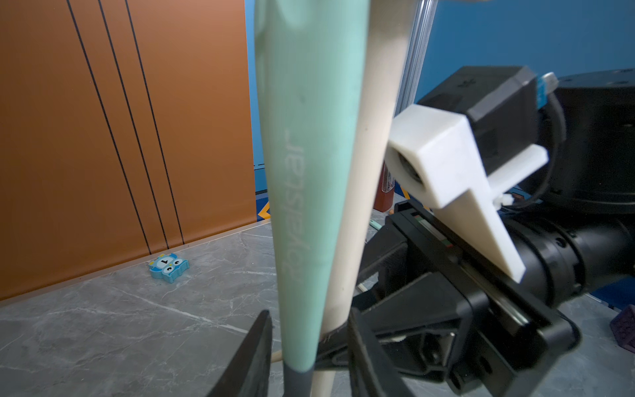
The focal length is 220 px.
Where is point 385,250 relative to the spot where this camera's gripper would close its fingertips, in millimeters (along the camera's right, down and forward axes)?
(46, -18, 42)

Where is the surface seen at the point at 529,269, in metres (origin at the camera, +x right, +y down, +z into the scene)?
(0.116, 0.037, 0.118)

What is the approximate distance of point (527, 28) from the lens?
55.4 cm

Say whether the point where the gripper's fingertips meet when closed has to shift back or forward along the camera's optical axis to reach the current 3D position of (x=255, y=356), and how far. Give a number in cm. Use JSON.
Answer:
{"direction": "back", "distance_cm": 2.4}

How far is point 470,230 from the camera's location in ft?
0.353

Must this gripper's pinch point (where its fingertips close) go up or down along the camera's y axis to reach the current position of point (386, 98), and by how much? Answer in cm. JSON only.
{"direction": "up", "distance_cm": 7.8}

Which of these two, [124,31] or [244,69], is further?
[244,69]

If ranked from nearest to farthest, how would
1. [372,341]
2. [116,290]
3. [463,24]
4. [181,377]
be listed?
1. [372,341]
2. [181,377]
3. [116,290]
4. [463,24]

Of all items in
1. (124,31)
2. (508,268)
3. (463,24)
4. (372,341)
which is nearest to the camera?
(372,341)

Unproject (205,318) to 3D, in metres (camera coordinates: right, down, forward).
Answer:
(-0.189, 0.208, 0.398)

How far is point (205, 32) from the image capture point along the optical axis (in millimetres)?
436

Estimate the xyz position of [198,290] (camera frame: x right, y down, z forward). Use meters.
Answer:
(-0.225, 0.179, 0.446)

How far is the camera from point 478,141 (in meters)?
0.074

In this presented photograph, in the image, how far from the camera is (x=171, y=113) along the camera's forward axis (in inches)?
17.99

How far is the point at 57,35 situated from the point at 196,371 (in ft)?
1.704

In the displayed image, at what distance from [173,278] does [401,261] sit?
1.583ft

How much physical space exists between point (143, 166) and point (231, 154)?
18.4 centimetres

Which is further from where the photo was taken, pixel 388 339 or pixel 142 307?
pixel 142 307

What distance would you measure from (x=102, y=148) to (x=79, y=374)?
0.344m

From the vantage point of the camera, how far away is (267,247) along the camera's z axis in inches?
22.13

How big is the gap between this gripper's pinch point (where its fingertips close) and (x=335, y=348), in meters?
0.031

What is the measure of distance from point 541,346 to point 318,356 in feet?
0.306

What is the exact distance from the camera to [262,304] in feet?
1.407

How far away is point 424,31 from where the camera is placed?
0.722 m

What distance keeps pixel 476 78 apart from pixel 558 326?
94 mm

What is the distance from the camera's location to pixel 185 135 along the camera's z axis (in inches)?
19.15

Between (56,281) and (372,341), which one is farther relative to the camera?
(56,281)
